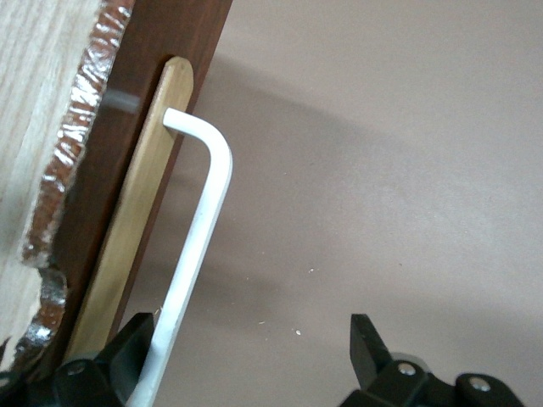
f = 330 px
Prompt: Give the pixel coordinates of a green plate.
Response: Can't see any green plate

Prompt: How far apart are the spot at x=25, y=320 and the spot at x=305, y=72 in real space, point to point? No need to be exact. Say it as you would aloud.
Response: Twenty-five centimetres

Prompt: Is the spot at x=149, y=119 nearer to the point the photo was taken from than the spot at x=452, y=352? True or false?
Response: True

